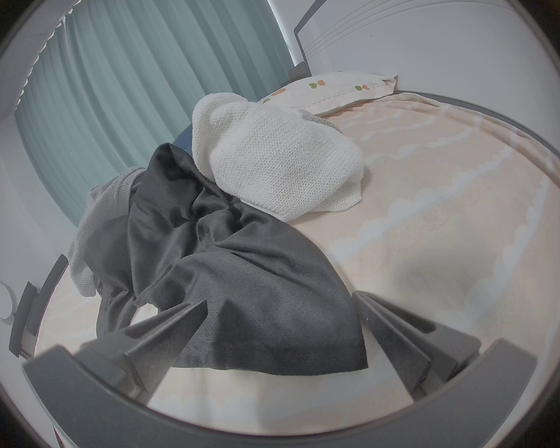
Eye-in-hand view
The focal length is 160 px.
The distance between the lens and pixel 147,144 is 40.6 in.
The distance between the lens and pixel 400,162 is 5.6 in.
The camera is separated from pixel 228,132 by 4.2 in.
The range from the camera to pixel 146,156 is 43.0 in.
The z-distance from the camera to pixel 302,216 is 5.3 in.
As the crow flies, pixel 228,132 to pixel 302,216 is 3.6 in.
